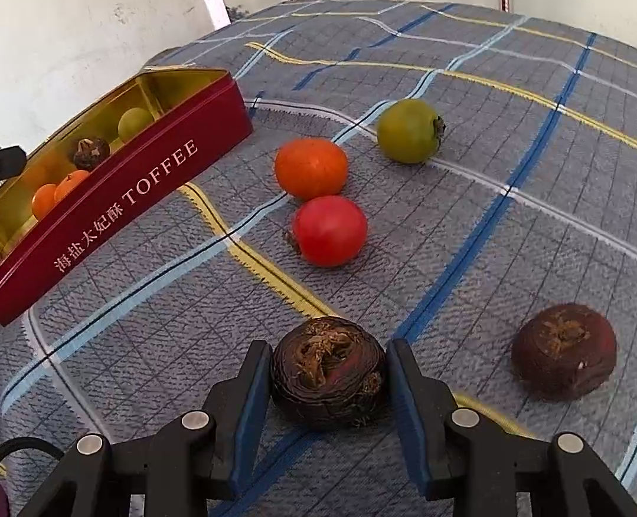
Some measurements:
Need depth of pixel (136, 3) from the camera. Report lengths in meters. About 1.242 meters.
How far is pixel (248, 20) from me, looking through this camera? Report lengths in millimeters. About 600 millimeters.
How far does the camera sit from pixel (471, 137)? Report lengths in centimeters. About 19.9 centimeters.
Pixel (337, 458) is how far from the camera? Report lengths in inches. About 4.2 inches.
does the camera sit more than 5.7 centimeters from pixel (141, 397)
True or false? True.
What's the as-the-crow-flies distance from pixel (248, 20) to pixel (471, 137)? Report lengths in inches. About 24.1 inches.
